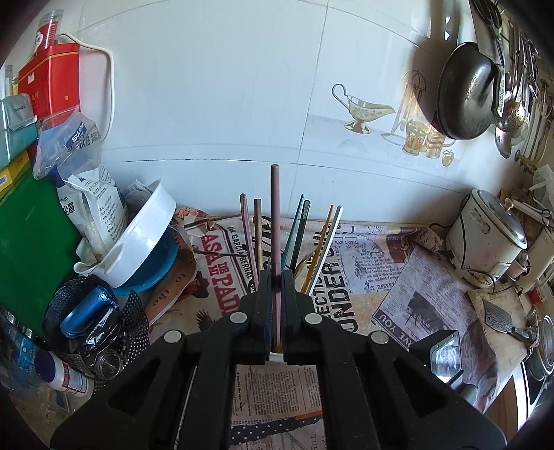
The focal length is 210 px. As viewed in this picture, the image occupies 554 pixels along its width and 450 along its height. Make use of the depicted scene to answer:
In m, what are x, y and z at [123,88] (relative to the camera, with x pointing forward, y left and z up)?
(0.229, 0.257, 0.225)

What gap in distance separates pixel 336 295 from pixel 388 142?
318 millimetres

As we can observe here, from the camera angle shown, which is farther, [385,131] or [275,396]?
[385,131]

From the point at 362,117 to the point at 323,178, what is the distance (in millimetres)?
141

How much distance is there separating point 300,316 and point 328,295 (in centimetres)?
32.0

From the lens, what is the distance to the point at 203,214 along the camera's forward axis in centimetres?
40.0

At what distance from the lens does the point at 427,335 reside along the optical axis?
1.016ft

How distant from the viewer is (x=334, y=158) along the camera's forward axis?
0.38 m

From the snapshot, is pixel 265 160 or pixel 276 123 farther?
pixel 265 160

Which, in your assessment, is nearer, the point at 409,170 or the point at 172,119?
the point at 172,119

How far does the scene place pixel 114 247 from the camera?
201 millimetres

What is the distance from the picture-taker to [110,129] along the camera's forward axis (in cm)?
26.7

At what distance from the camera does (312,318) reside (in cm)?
7.8

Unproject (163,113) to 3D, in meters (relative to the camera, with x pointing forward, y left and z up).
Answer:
(0.280, 0.187, 0.180)

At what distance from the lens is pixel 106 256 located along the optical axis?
7.71 inches

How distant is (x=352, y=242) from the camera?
0.49m

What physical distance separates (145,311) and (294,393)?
25.6cm
